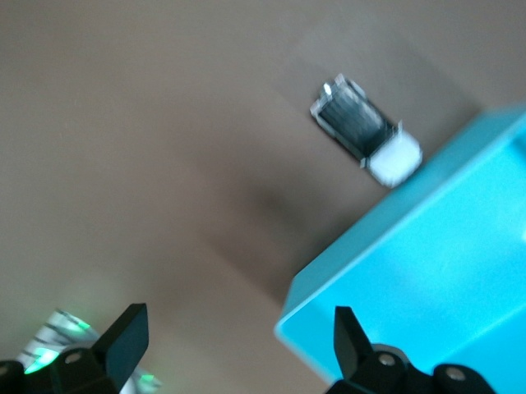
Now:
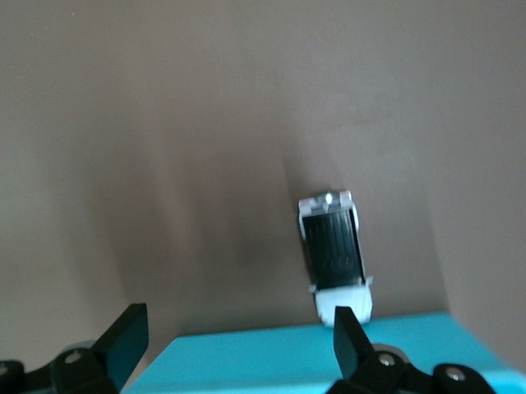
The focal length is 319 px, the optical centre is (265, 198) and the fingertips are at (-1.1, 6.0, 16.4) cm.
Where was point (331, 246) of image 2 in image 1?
[352, 119]
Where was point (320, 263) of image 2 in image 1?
[353, 138]
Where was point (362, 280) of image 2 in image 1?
[393, 128]
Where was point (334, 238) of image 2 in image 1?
[349, 110]
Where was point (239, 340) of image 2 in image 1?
[337, 242]
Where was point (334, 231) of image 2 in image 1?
[347, 106]
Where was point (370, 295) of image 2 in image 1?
[410, 136]
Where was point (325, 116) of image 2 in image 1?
[286, 36]
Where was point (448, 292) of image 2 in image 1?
[474, 92]
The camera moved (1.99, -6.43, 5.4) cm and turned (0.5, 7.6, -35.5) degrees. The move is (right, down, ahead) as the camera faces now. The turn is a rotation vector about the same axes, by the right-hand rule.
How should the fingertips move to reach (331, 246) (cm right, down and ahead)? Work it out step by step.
In image 1: (352, 119)
Lens distortion: small
Without the rotation = (352, 119) rotated by (-0.5, -7.6, 35.5) degrees = (338, 175)
Shift in y = 175 - 246 = -71 px
Pixels from centre = 175 - 198 = -23 px
Depth = (focal length * move down - pixels from centre * move ahead) / shift = (319 * (-6.43) - (-23) * 5.4) / (-71) = (-2051.17 - (-124.2)) / (-71) = -1926.97 / (-71) = 27.1 cm
Right of the camera = (x - centre x) * depth / focal length = (331 - 265) * 27.1 / 319 = 5.6 cm
Down from the camera = (y - centre y) * depth / focal length = (246 - 198) * 27.1 / 319 = 4.1 cm
From the fingertips = (right, down, depth) - fingertips = (5.6, 4.1, 27.1) - (-1.1, 6.0, 16.4) = (6.7, -1.9, 10.7) cm
Would closing now pinch that exact spot? no
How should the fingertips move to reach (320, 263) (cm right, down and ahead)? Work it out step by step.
In image 1: (353, 138)
Lens distortion: small
Without the rotation = (353, 138) rotated by (-0.5, -7.6, 35.5) degrees = (328, 190)
Shift in y = 190 - 263 = -73 px
Pixels from centre = 190 - 198 = -8 px
Depth = (focal length * move down - pixels from centre * move ahead) / shift = (319 * (-6.43) - (-8) * 5.4) / (-73) = (-2051.17 - (-43.2)) / (-73) = -2007.97 / (-73) = 27.5 cm
Right of the camera = (x - centre x) * depth / focal length = (320 - 265) * 27.5 / 319 = 4.7 cm
Down from the camera = (y - centre y) * depth / focal length = (263 - 198) * 27.5 / 319 = 5.6 cm
From the fingertips = (right, down, depth) - fingertips = (4.7, 5.6, 27.5) - (-1.1, 6.0, 16.4) = (5.8, -0.4, 11.1) cm
Would closing now pinch that exact spot? no
